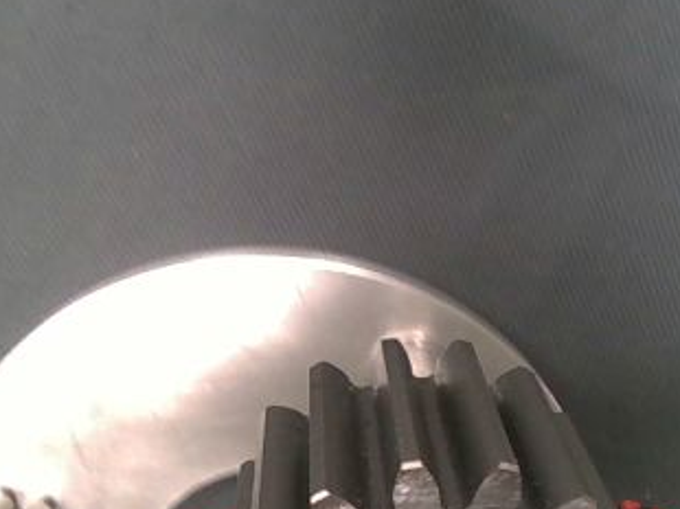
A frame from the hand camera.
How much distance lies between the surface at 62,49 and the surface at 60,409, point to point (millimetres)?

66mm

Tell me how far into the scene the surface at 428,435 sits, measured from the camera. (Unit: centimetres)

8.3cm

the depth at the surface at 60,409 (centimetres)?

16.0cm

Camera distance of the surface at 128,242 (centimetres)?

15.8cm

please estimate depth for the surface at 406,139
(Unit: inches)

6.1in

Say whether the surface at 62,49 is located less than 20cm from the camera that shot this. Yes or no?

yes

